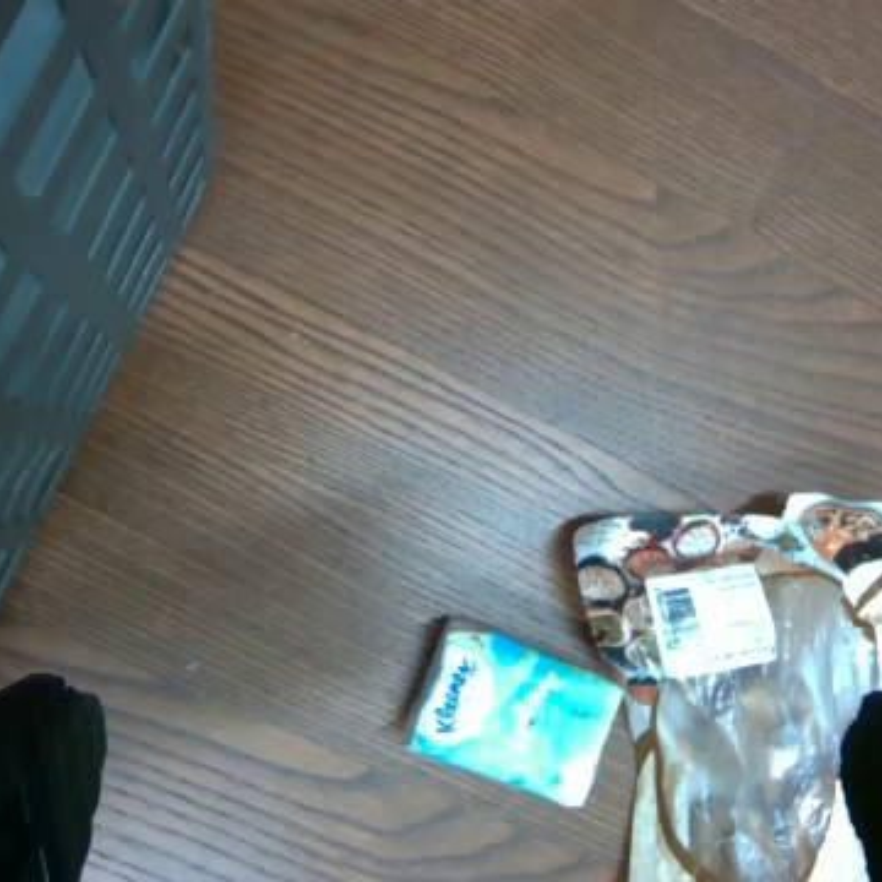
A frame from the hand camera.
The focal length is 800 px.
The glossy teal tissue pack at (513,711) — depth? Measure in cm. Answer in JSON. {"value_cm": 30.9}
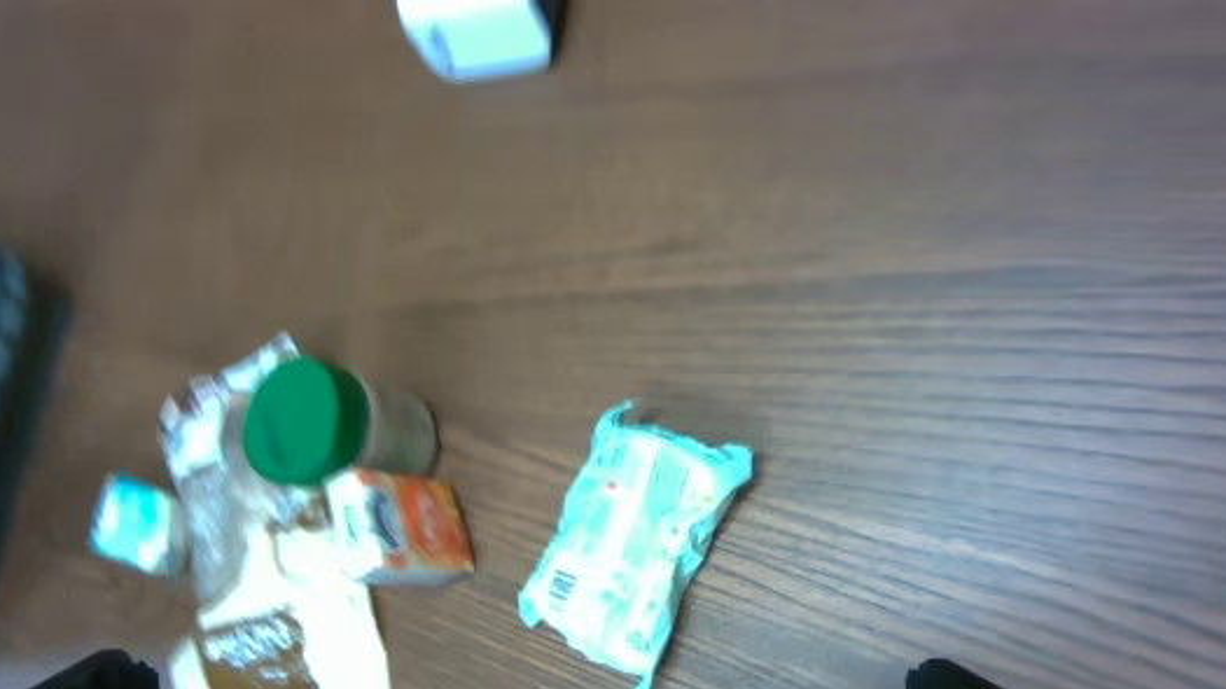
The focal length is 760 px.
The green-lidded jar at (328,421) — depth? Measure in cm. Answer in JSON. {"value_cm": 36.4}
